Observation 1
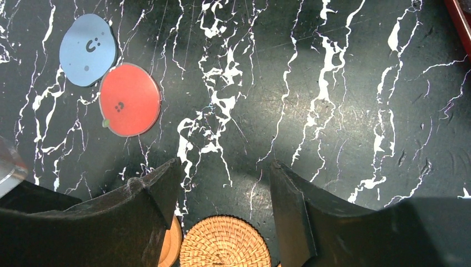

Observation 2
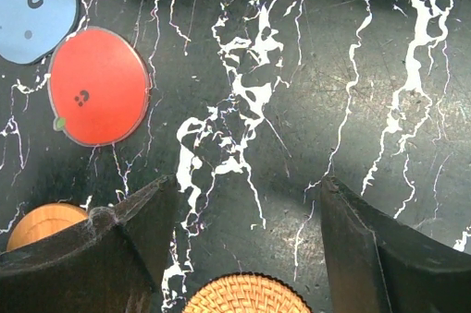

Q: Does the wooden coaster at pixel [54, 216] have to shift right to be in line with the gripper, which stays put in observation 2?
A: yes
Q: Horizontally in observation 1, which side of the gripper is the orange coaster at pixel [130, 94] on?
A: left
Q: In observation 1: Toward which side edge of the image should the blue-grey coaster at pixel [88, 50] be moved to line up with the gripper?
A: right
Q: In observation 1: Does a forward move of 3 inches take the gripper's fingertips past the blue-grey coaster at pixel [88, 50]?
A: no
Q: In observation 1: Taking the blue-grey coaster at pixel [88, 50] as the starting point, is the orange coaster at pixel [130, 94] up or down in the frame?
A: down
